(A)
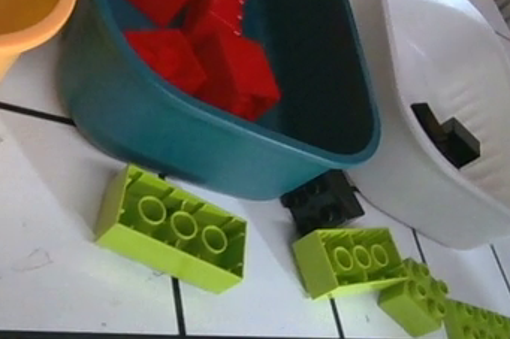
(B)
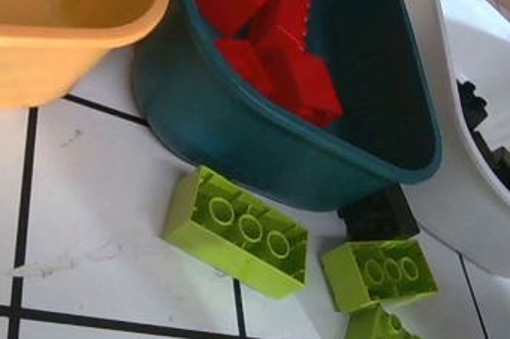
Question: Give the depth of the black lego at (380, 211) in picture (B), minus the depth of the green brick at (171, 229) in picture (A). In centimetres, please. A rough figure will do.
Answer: 7 cm.

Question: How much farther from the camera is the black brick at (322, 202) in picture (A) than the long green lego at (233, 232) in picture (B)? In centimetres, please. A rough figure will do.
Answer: 6 cm.

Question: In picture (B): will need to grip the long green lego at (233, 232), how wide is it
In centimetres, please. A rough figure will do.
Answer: Approx. 4 cm.

